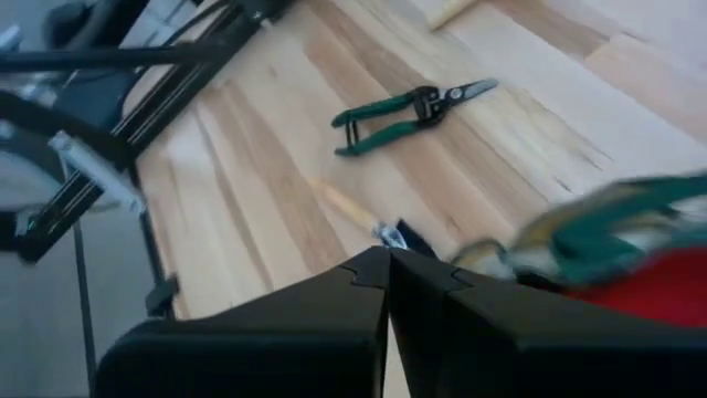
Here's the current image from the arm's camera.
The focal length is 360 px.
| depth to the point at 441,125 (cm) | 34.5 |
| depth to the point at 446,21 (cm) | 37.7 |
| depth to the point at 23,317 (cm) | 211.9 |
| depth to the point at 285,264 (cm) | 38.3 |
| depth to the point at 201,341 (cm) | 3.7 |
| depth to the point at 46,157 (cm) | 126.5 |
